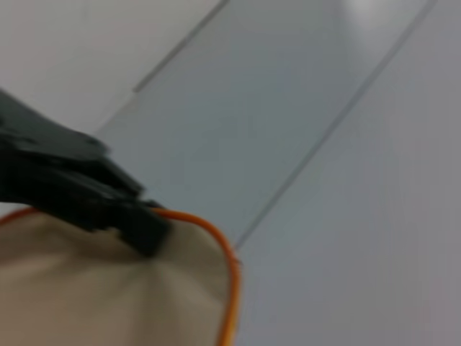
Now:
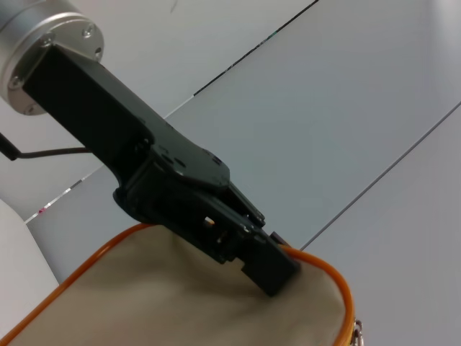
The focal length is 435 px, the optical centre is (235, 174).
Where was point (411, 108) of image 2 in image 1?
[335, 86]
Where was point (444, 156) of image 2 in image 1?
[368, 127]
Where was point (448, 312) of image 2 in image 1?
[385, 271]
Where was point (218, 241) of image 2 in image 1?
[87, 212]
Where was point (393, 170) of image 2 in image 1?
[324, 147]
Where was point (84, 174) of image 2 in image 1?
hidden
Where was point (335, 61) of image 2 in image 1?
[261, 51]
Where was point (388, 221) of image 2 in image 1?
[323, 195]
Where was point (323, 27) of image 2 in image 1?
[248, 20]
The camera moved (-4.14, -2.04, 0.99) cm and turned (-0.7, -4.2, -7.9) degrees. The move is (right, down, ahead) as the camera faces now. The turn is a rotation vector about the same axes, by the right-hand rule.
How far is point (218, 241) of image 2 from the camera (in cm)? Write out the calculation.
In image 1: (87, 212)
Lens distortion: small
With the camera's turn undone = (87, 212) rotated by (0.7, 4.2, 7.9) degrees = (118, 188)
Disparity in x = 118 - 218 = -100 px
Pixels from centre = 118 - 235 = -117 px
Depth = (focal length * move right - pixels from centre * move ahead) / disparity = (435 * (-4.14) - (-117) * 0.99) / (-100) = (-1800.9 - (-115.83)) / (-100) = -1685.07 / (-100) = 16.9 cm
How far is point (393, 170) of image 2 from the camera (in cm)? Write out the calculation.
In image 1: (324, 147)
Lens distortion: small
With the camera's turn undone = (324, 147) rotated by (0.7, 4.2, 7.9) degrees = (361, 156)
Disparity in x = 361 - 393 = -32 px
Pixels from centre = 361 - 235 = 126 px
Depth = (focal length * move right - pixels from centre * move ahead) / disparity = (435 * (-4.14) - 126 * 0.99) / (-32) = (-1800.9 - 124.74) / (-32) = -1925.64 / (-32) = 60.2 cm
